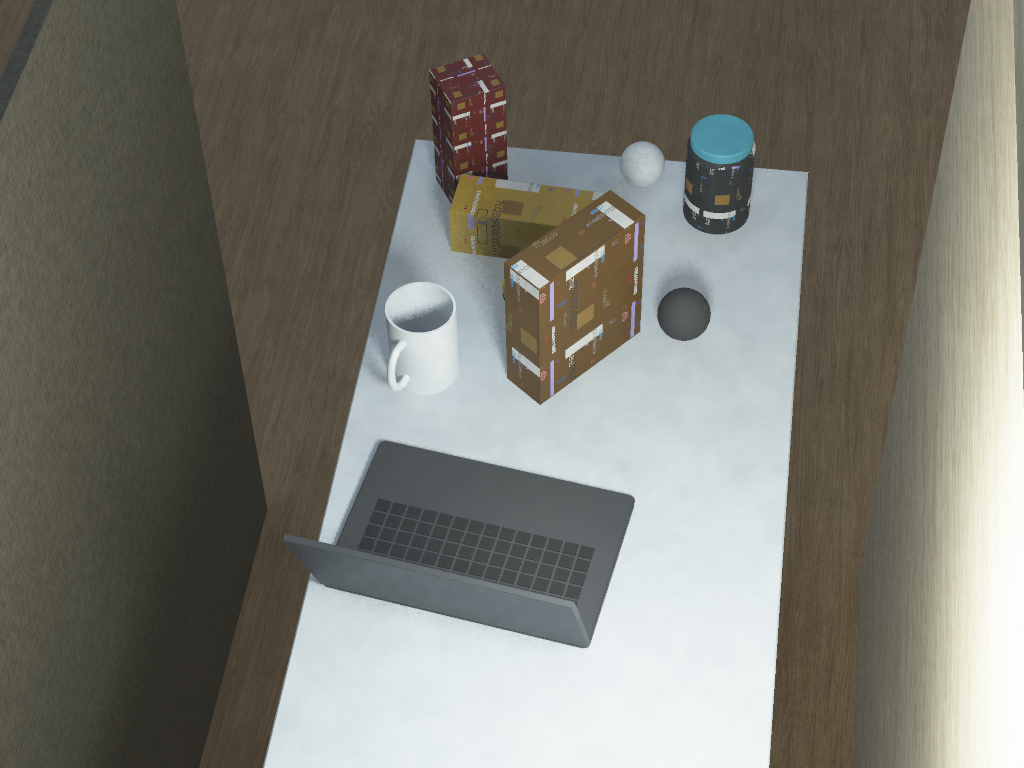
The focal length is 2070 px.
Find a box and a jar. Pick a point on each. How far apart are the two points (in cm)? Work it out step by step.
Box: pixel (468, 122), depth ~ 263.7 cm
Jar: pixel (719, 174), depth ~ 262.4 cm
Difference in the image plane ~ 32.6 cm
Depth difference = 263.7 - 262.4 = 1.3 cm
Distance = sqrt(difference in the image plane**2 + depth difference**2) = sqrt(32.6**2 + 1.3**2) = 32.6 cm
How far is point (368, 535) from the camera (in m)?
2.396
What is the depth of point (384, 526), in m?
2.405
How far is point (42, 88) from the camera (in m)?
2.244
